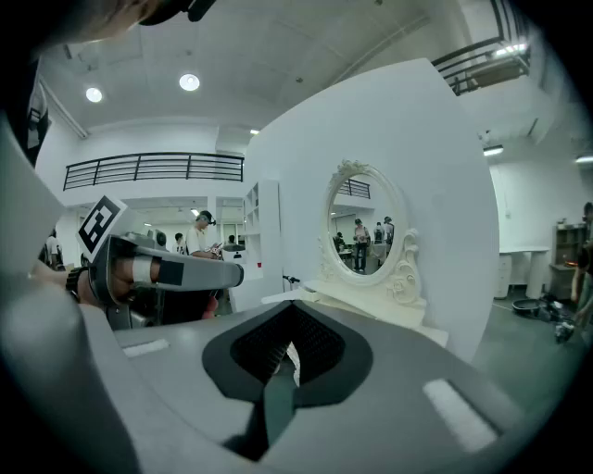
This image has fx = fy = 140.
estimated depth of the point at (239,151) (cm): 399
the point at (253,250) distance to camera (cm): 192
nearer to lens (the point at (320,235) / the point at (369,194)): point at (369,194)
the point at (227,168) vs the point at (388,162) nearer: point at (388,162)
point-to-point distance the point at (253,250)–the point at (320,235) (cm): 122
